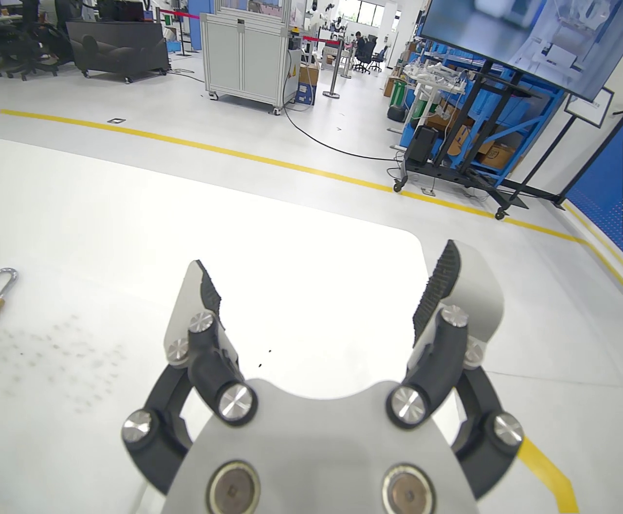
Prompt: So how far is point (440,78) from point (365,49)? I need it in cm.
Response: 475 centimetres.

Prompt: Can you tell how far point (548,141) is from the camera? I need it in cm.
Response: 213 centimetres.

Prompt: nearer the camera? point (535,112) or point (386,68)
Response: Point (535,112).

Prompt: Where along the depth axis is point (96,80), counting from the camera? I need it in cm.
Response: 283 centimetres.

Prompt: Give the 3D distance separating point (236,251) and point (548,141). I need it in cm.
Response: 317 centimetres.

